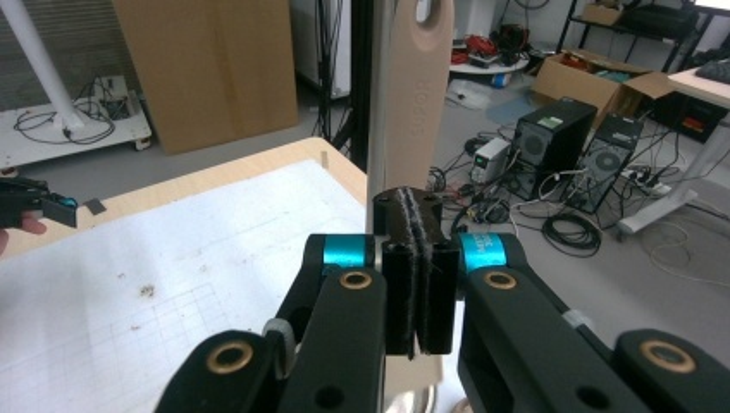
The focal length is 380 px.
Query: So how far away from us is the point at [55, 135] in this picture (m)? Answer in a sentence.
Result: In this image, the depth of the point at [55, 135] is roughly 1.86 m.
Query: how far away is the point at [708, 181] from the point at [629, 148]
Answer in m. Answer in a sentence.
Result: The point at [629, 148] and the point at [708, 181] sit about 0.83 m from each other.
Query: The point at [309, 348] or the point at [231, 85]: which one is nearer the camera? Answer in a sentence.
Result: Between the point at [231, 85] and the point at [309, 348], the nearer to the camera turns out to be the point at [309, 348].
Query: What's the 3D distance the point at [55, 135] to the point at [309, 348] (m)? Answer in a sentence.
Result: The real-world distance between the point at [55, 135] and the point at [309, 348] is approximately 2.40 m.
